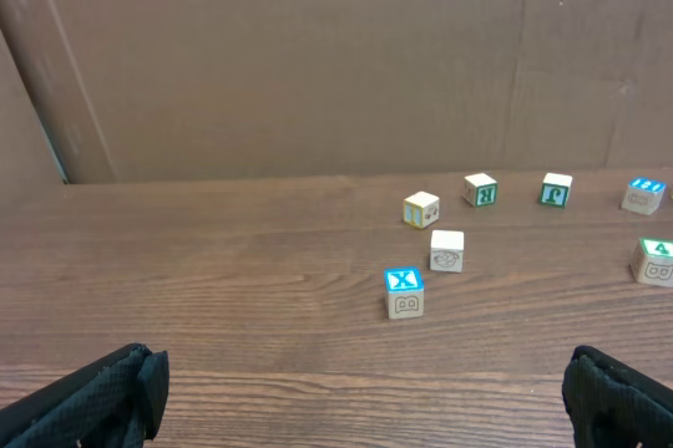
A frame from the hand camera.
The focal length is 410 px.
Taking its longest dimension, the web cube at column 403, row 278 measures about 4.2 cm.
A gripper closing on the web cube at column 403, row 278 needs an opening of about 3.0 cm.
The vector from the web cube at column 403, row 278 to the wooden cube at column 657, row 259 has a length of 22.5 cm.
